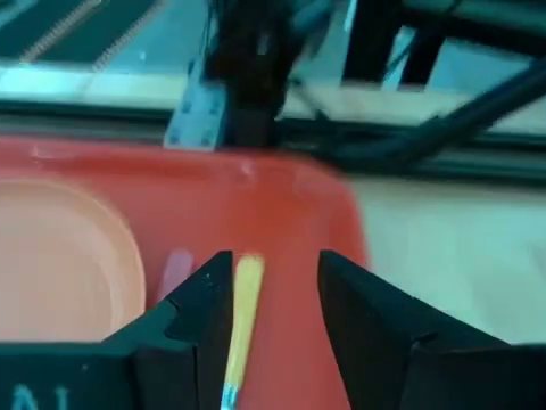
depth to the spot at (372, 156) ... 13.8 inches.
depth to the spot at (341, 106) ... 17.3 inches.
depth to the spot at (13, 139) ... 13.1 inches.
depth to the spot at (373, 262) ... 11.5 inches.
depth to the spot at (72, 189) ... 10.5 inches.
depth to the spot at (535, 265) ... 11.9 inches.
